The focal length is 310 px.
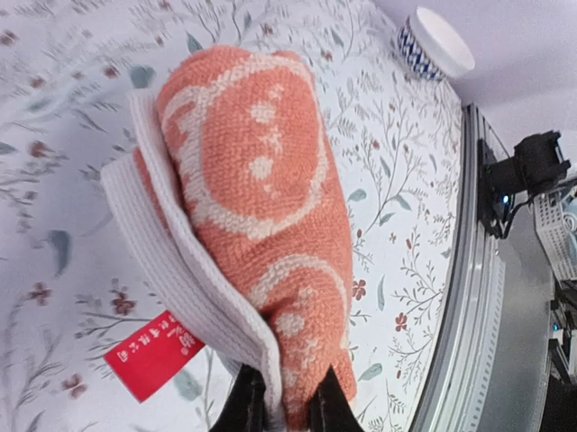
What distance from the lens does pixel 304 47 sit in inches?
11.77

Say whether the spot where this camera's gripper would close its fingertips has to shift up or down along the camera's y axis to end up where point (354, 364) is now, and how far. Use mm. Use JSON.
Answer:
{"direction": "down", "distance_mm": 69}

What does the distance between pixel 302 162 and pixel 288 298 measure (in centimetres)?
3.6

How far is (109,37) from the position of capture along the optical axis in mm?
187

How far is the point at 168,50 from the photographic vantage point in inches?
8.34

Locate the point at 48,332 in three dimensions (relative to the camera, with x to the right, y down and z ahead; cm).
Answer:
(-13.0, 6.6, 12.5)

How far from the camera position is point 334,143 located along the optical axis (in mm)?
276

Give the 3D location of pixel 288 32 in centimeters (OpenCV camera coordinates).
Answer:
(0.2, -19.3, 29.3)

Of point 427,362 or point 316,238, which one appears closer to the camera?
point 316,238

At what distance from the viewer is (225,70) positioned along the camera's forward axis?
73 millimetres

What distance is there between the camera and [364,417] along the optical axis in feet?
0.690

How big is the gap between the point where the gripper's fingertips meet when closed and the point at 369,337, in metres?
0.166

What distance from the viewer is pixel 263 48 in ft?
0.874

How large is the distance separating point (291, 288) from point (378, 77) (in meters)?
0.363

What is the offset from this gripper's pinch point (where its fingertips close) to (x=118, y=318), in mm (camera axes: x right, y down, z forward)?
(-95, 8, 55)

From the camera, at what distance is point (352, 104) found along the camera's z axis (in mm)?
309

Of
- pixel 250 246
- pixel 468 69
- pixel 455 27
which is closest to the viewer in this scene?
pixel 250 246

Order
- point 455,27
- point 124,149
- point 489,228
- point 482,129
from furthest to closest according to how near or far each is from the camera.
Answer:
point 482,129 → point 455,27 → point 489,228 → point 124,149

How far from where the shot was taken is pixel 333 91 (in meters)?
0.298

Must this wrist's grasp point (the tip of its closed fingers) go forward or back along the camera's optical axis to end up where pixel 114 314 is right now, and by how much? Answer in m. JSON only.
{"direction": "forward", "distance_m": 0.055}

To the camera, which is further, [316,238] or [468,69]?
[468,69]

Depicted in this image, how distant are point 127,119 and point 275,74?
150mm

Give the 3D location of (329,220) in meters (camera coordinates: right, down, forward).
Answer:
(0.012, 0.002, 0.086)

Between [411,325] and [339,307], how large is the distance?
231 millimetres

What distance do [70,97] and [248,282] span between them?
0.619 feet

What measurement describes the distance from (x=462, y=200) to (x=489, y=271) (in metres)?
0.116

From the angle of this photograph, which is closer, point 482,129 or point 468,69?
point 468,69
